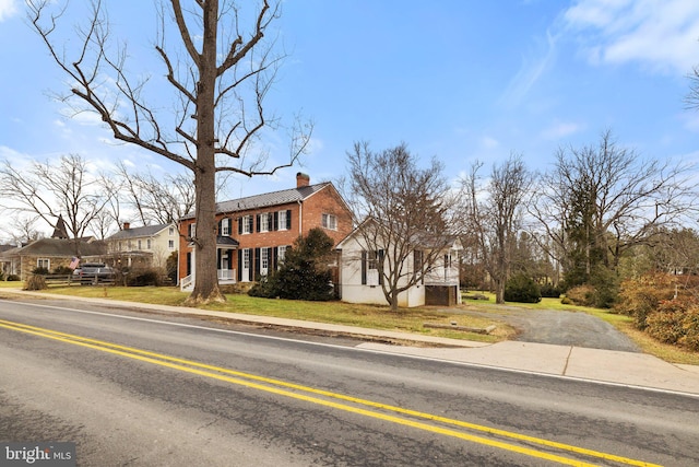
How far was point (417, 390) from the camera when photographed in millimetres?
5609

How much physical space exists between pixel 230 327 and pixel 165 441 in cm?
810

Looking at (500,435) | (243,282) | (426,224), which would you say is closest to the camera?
(500,435)

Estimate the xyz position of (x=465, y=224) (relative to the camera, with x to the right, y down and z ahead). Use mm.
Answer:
(5538, -416, 17406)

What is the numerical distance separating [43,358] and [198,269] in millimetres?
11304

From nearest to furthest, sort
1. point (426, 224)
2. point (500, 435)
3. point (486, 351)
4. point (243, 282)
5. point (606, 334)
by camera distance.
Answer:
point (500, 435), point (486, 351), point (606, 334), point (426, 224), point (243, 282)

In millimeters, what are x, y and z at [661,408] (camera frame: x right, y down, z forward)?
(4481, 2511, 5254)

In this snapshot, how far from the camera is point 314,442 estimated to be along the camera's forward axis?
3.78 m

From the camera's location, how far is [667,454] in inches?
149

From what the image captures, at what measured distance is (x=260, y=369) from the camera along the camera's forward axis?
6.50 metres

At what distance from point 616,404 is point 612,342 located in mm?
6511

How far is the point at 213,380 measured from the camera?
577 cm

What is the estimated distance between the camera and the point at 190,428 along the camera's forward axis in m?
4.06

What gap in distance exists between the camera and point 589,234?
3322cm

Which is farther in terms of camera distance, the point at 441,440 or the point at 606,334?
the point at 606,334

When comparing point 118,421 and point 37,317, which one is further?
point 37,317

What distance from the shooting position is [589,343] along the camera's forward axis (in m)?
10.4

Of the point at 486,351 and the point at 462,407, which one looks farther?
the point at 486,351

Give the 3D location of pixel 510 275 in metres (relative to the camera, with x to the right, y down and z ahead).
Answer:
(16.83, 4.33, 38.19)

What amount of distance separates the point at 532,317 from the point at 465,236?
4769 millimetres

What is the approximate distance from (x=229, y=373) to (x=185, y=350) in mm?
2259

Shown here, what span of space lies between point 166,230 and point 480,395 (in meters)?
57.3

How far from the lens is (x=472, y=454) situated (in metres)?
3.62
